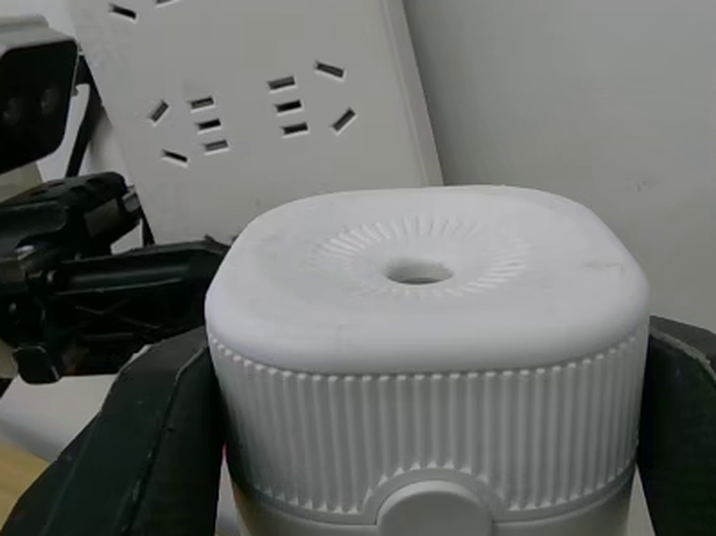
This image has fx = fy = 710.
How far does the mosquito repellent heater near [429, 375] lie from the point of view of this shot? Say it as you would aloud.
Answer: Seventy-four millimetres
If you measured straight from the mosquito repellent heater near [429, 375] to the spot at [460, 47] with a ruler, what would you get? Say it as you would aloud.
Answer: One hundred fifty-eight millimetres
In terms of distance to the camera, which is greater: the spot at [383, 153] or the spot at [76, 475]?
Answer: The spot at [383, 153]
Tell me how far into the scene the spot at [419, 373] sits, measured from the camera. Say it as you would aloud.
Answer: Seventy-four millimetres
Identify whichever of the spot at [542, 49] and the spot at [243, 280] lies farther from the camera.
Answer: The spot at [542, 49]
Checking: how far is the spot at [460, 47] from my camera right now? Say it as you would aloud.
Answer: Two hundred ten millimetres
